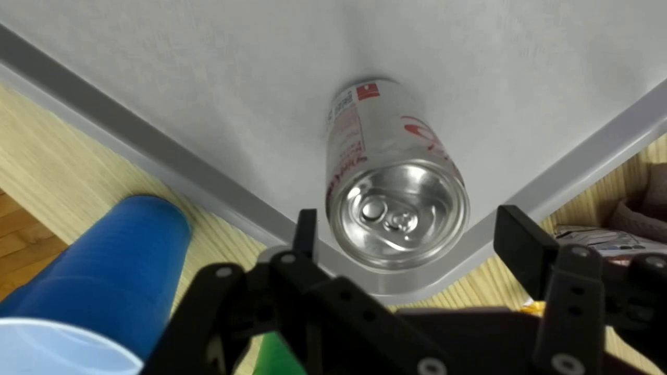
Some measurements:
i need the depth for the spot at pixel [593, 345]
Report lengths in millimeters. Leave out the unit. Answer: 73
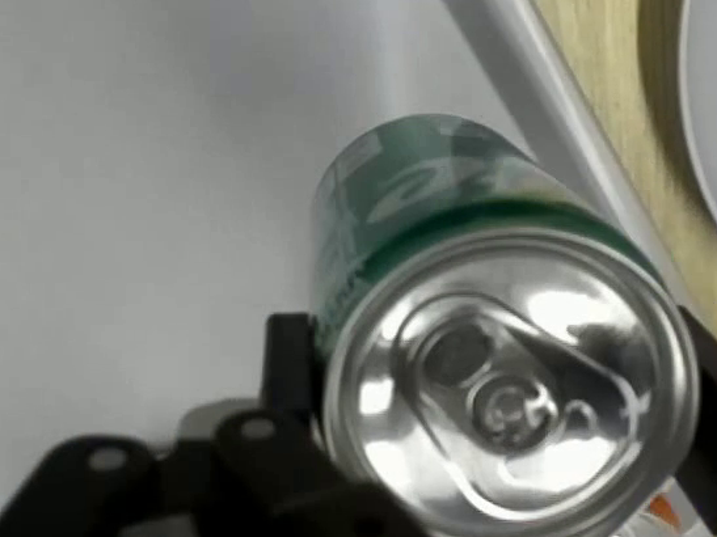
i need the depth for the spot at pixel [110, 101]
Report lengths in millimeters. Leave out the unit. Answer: 279
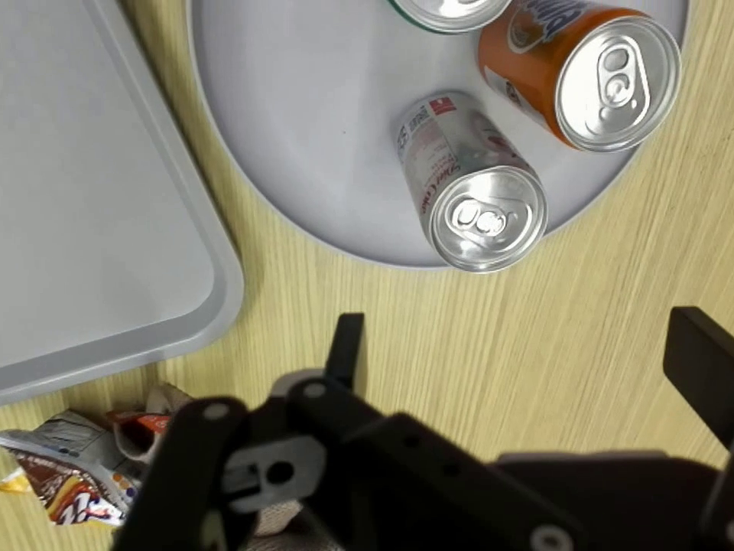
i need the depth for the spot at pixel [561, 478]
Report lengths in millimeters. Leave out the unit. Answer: 87
